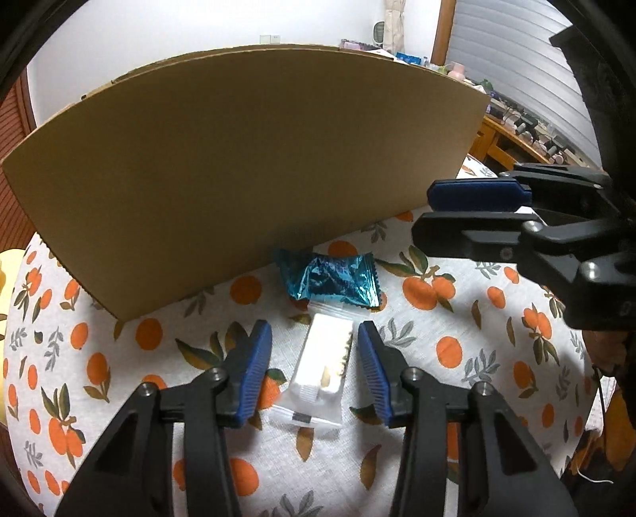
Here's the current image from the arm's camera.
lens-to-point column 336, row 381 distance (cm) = 10.2
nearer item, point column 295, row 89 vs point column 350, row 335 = point column 295, row 89
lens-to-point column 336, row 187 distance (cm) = 13.1
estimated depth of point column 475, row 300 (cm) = 15.1
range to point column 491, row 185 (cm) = 9.4
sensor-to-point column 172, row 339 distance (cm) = 11.7
